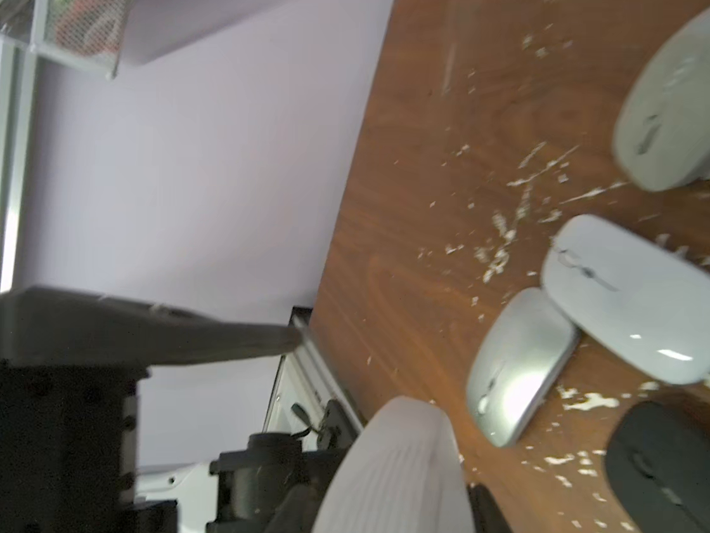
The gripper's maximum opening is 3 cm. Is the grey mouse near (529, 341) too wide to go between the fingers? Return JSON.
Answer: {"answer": true}
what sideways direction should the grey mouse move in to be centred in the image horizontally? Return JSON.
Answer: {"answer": "left"}
